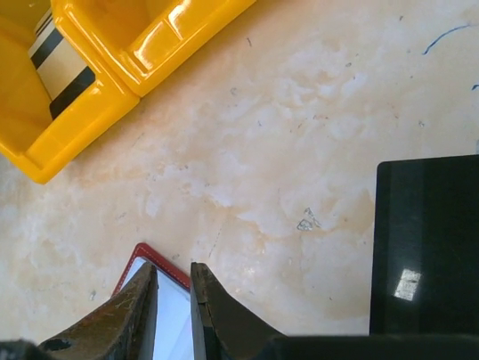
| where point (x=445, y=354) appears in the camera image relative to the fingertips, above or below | Below. |
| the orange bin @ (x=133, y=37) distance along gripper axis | 0.174 m. |
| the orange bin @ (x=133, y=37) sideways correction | Left by 0.030 m. |
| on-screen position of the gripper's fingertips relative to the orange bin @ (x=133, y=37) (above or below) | Below. |
